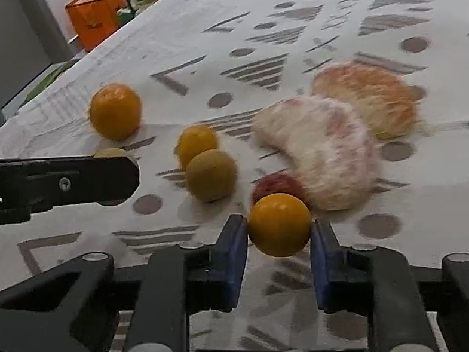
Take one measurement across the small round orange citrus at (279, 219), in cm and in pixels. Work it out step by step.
Physical size: about 2.0 cm
Opposite edges: (274, 256), (283, 194)
Apparent size = sqrt((283 - 274)^2 + (256 - 194)^2) = 63 px
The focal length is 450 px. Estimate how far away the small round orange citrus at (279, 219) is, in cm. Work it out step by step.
Depth = focal length * physical size / apparent size = 450 * 2.0 / 63 = 14.3 cm
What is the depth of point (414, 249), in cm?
17.1
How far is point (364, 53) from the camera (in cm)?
29.1
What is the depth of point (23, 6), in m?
2.430
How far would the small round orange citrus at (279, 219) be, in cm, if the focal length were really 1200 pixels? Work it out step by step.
Depth = focal length * physical size / apparent size = 1200 * 2.0 / 63 = 38.1 cm
